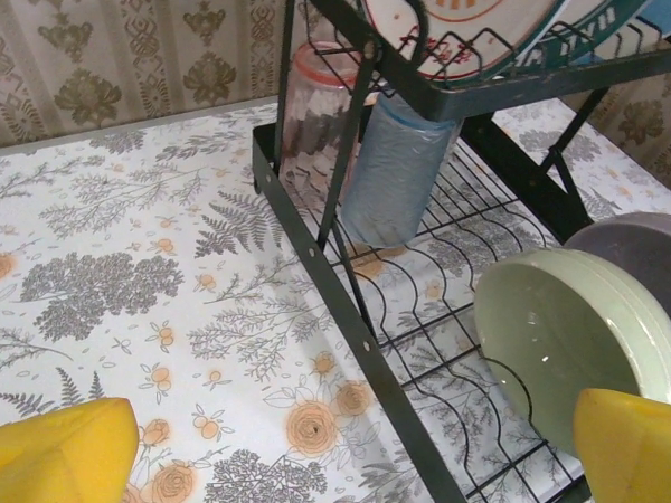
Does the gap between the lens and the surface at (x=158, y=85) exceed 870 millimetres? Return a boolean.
False
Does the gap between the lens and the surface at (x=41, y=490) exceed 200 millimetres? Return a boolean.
False
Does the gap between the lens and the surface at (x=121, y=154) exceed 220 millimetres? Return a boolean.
True
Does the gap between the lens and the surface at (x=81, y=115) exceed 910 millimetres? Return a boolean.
False
